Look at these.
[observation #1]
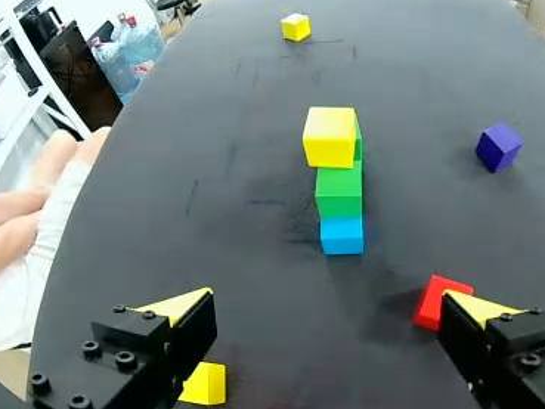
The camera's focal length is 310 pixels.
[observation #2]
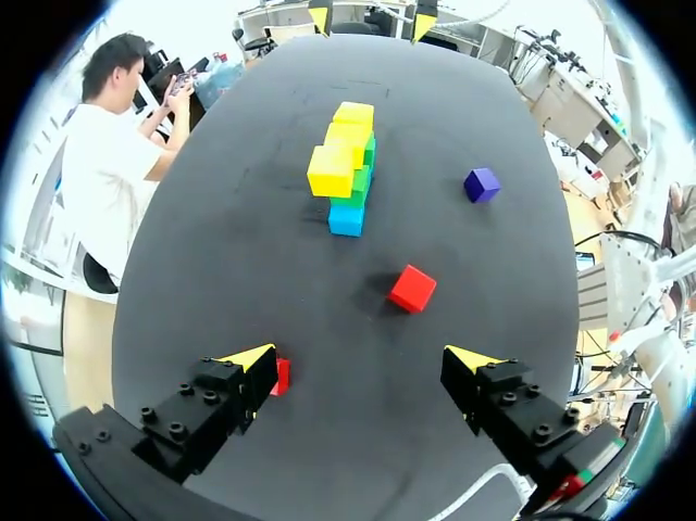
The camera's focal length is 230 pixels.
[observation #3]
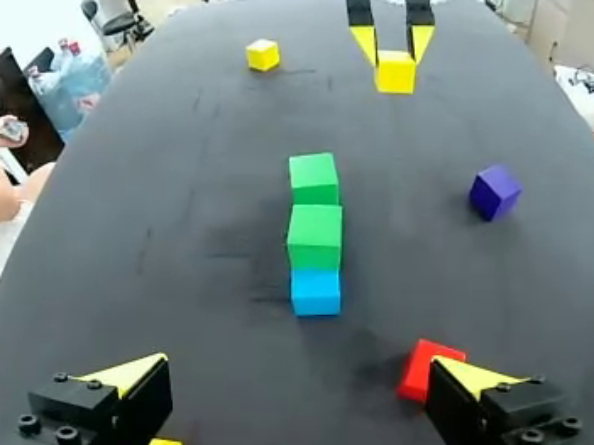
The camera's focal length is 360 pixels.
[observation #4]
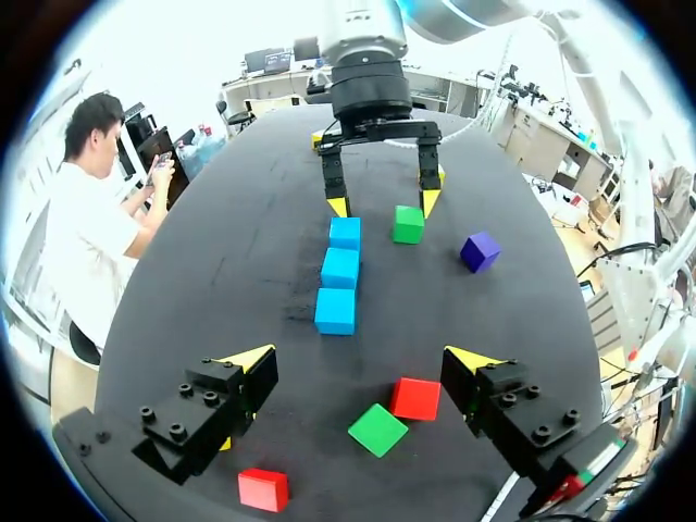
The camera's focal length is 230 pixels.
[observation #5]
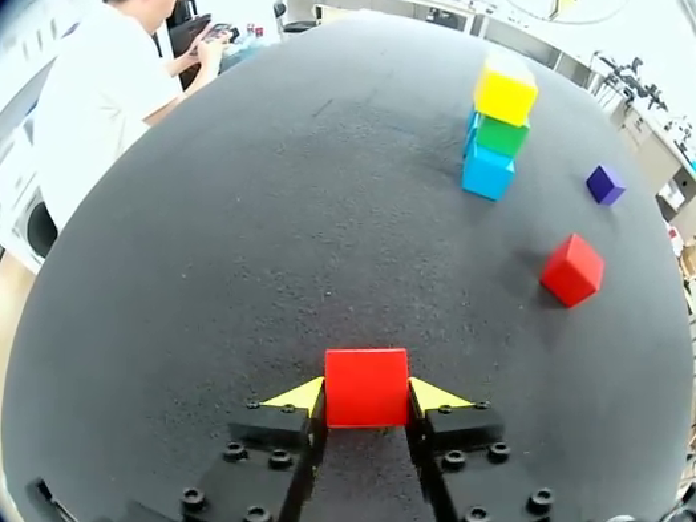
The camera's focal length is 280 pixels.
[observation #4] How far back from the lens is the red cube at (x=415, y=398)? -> roughly 139 millimetres
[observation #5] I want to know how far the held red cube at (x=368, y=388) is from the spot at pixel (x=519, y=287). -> roughly 116 millimetres
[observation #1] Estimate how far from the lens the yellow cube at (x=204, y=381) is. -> roughly 182 millimetres
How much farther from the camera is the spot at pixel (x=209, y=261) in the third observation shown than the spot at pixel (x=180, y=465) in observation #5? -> 181 millimetres
